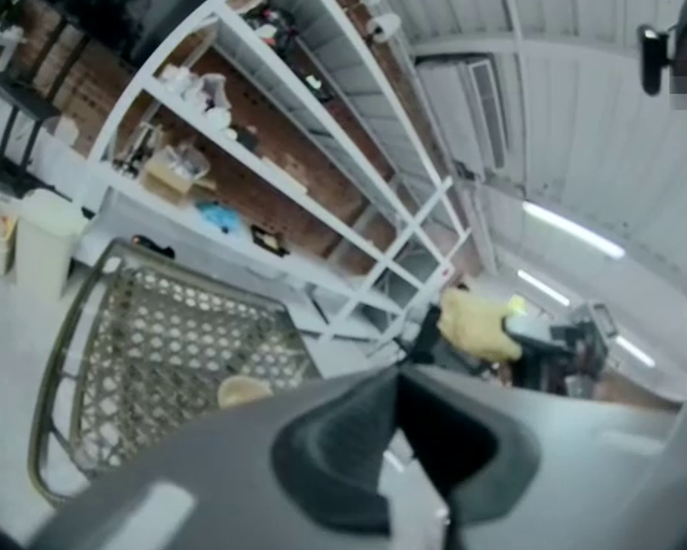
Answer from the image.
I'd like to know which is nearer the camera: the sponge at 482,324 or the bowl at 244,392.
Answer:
The sponge
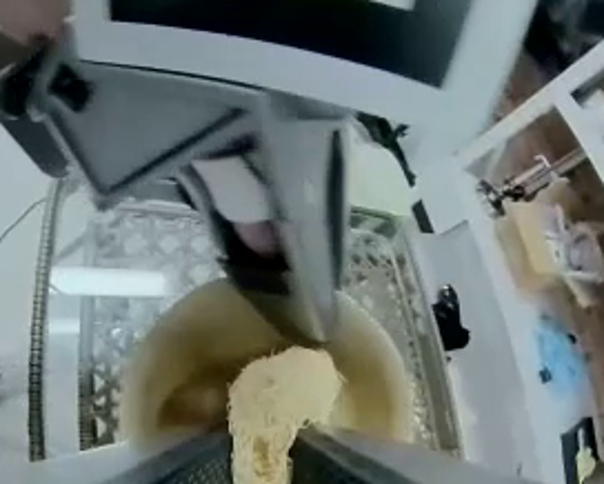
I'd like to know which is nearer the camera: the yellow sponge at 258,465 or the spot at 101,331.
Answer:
The yellow sponge at 258,465
